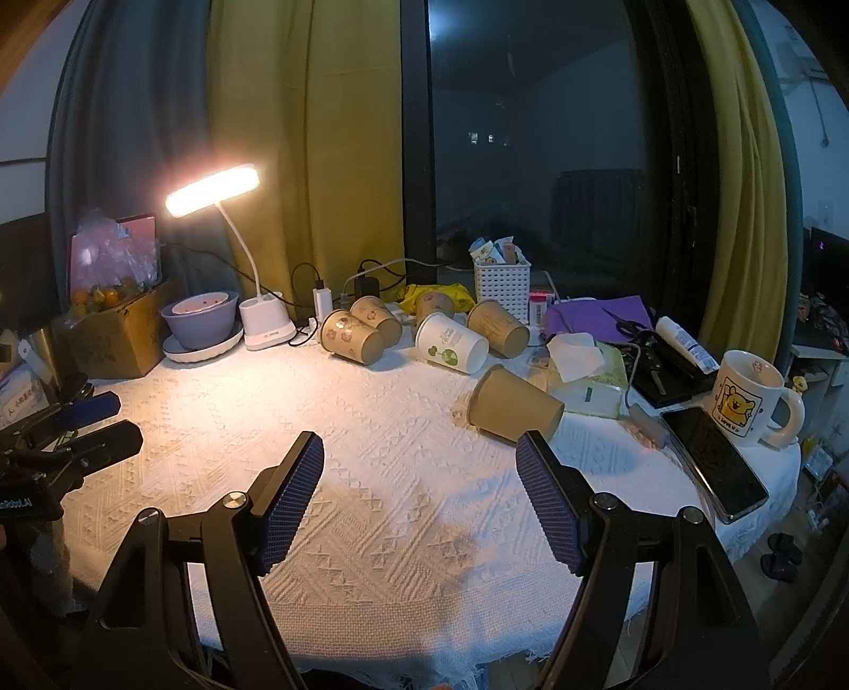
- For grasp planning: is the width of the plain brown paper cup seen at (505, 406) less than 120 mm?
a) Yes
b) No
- a)
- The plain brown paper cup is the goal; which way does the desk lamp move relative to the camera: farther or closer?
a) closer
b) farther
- a)
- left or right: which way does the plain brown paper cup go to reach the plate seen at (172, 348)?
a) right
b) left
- b)
